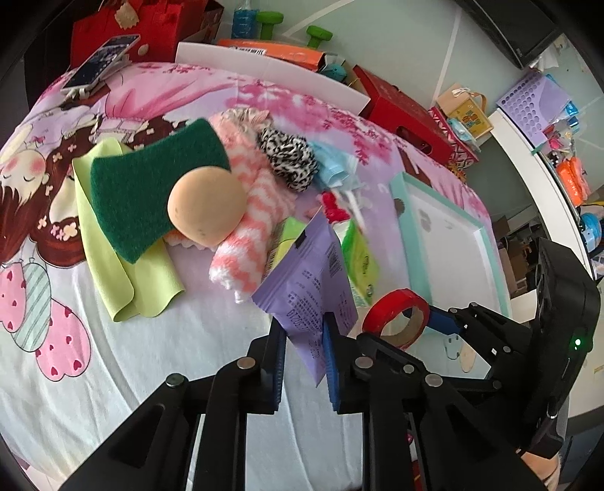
Of the beige round sponge at pixel (205, 206) and the pink-white fluffy cloth at pixel (253, 215), the one nearer the lens is the beige round sponge.
The range from the camera to the purple packet at pixel (310, 279) is 105 millimeters.
Between the yellow-green cloth at pixel (125, 272) and the point at (258, 393), the lens is nearest to the point at (258, 393).
The distance from the camera to the green scouring sponge at pixel (147, 188) exceeds that to the point at (338, 354) by 35 millimeters.
Comparing the point at (304, 321) with the white board at pixel (272, 68), the object at greater depth is the white board at pixel (272, 68).
